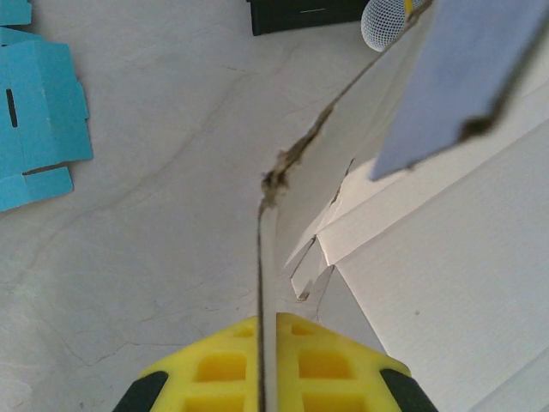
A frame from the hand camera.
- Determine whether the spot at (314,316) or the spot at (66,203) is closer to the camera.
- The spot at (314,316) sits closer.
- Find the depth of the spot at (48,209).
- Close to 302 mm.
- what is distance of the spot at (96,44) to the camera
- It's about 347 mm away.
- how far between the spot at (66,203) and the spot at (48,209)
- Somewhere around 18 mm.
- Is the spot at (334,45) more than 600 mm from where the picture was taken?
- nope
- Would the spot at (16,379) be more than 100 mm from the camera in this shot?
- yep
